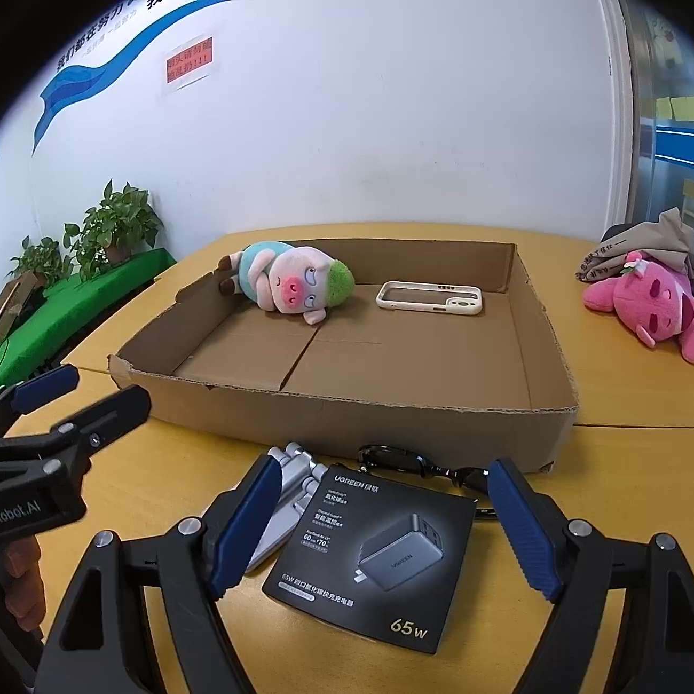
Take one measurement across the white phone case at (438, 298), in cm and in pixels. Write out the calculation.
Actual size ~ 15.0 cm
Edge pixels: (378, 294), (482, 301)
Size in the image = sqrt((482 - 378)**2 + (301 - 294)**2) = 104 px
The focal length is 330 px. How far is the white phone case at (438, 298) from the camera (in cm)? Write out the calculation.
Distance = focal length * actual size / size in the image = 330 * 15.0 / 104 = 47.6 cm
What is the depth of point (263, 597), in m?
0.17
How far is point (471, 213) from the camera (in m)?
0.86
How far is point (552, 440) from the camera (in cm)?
20.2
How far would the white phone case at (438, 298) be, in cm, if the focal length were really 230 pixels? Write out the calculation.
Distance = focal length * actual size / size in the image = 230 * 15.0 / 104 = 33.2 cm
